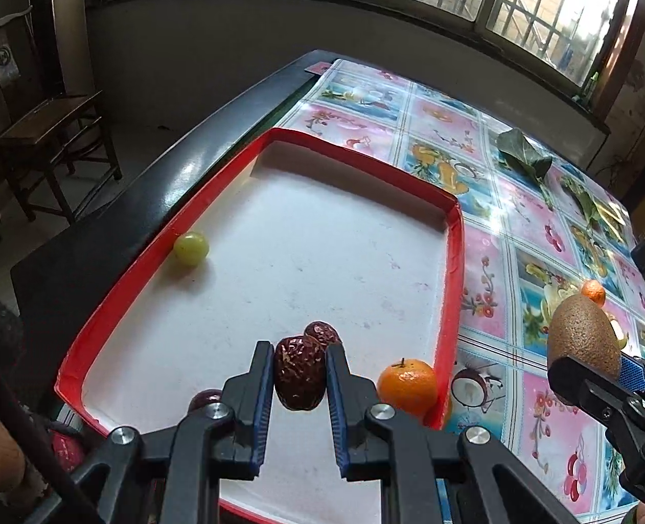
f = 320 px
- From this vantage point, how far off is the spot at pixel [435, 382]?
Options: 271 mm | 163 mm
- 163 mm
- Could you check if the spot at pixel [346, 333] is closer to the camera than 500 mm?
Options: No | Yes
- Yes
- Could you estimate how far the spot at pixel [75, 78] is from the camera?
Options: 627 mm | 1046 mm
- 1046 mm
